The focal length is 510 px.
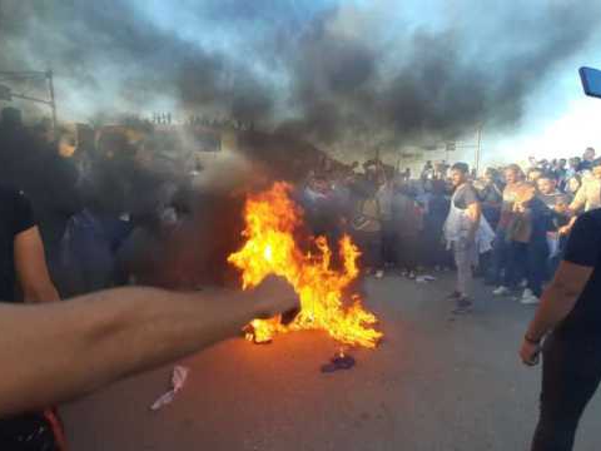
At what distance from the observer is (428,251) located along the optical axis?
9175 millimetres

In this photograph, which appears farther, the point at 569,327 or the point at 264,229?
the point at 264,229

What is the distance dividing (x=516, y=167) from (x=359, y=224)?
2502 millimetres

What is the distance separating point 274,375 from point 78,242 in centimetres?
276

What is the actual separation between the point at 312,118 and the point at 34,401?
6378mm

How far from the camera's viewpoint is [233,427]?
11.2 ft

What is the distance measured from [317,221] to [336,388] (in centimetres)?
359

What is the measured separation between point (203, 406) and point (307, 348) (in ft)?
4.73

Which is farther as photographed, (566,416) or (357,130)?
(357,130)

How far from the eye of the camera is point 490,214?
28.4ft

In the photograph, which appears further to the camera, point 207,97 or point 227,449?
point 207,97

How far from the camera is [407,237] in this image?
8820 millimetres

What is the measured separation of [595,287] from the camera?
7.66 feet

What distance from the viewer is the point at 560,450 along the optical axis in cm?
231

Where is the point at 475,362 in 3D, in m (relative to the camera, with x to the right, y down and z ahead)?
(1.60, 1.25, 4.67)

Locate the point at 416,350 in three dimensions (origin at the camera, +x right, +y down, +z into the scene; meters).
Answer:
(1.13, 1.21, 4.97)

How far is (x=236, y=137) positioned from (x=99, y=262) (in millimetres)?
2392

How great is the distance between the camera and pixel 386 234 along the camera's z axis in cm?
871

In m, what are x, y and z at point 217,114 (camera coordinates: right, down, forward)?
(-1.06, -1.42, 6.61)

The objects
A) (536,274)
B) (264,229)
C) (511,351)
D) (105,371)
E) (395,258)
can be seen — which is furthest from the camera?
(395,258)

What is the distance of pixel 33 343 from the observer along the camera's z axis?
0.63 metres

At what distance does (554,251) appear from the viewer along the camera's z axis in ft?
24.2

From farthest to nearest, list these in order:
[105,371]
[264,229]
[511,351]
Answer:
[264,229], [511,351], [105,371]
